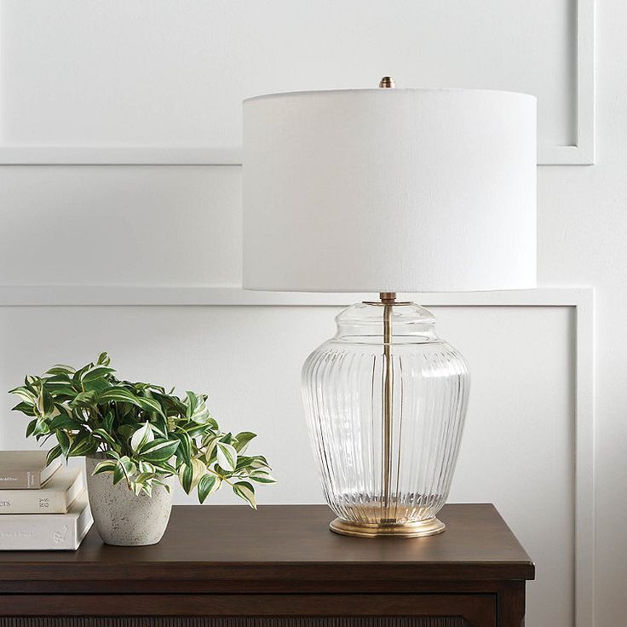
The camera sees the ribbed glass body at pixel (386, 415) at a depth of two hundred eleven centimetres.
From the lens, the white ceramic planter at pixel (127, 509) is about two hundred six centimetres away.
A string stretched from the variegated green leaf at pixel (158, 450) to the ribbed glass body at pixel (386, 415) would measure thirty-four centimetres.
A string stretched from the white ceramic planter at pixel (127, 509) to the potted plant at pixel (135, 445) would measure ten centimetres.
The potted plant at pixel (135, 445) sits two hundred three centimetres from the camera.
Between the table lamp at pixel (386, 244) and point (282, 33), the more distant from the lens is point (282, 33).
